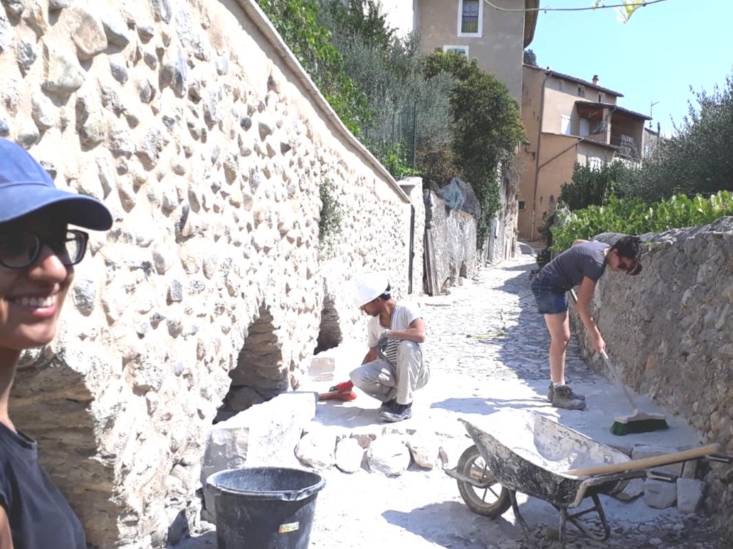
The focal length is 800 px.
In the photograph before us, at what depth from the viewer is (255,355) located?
20.5 feet

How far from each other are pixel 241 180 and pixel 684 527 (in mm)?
3436

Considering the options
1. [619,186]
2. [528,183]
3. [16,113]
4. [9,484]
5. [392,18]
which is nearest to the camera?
[9,484]

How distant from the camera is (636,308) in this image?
7.73 metres

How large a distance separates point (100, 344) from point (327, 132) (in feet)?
15.3

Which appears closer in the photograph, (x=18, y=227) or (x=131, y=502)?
(x=18, y=227)

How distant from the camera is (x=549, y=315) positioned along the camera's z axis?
7540 millimetres

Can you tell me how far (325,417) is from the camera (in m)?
6.32

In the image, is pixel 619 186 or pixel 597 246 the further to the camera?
pixel 619 186

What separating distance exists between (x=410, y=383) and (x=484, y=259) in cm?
1777

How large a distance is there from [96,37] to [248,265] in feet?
7.52

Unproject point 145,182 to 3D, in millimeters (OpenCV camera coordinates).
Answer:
(-980, -410, 3643)

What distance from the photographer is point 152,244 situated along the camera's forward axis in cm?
372

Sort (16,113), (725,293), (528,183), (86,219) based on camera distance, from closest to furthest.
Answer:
1. (86,219)
2. (16,113)
3. (725,293)
4. (528,183)

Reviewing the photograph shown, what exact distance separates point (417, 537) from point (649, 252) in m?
4.21

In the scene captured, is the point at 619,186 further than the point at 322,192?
Yes

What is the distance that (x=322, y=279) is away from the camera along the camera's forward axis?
24.6 feet

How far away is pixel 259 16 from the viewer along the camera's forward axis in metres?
5.11

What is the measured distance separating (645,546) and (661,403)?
6.75ft

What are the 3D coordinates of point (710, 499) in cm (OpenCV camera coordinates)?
(213, 140, 485)

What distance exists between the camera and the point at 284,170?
19.8 ft

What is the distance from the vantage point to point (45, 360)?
2.83 m

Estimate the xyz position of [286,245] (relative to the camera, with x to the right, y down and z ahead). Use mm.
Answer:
(-609, -222, 6210)
